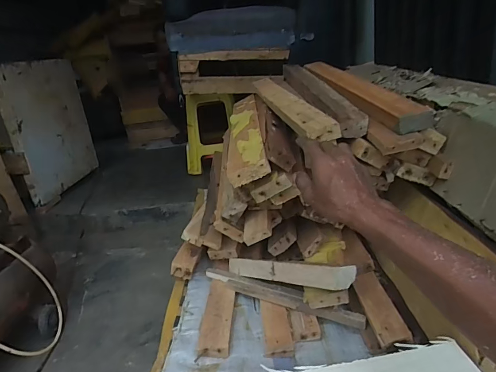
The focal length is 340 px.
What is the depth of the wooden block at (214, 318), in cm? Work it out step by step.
Edge pixels: (220, 281), (211, 357)
True span: about 16.9 cm
Span in the image = sqrt((220 - 211)^2 + (357 - 281)^2) = 77 px
Distance from the camera = focal length * true span / span in the image = 340 * 16.9 / 77 = 74.6 cm
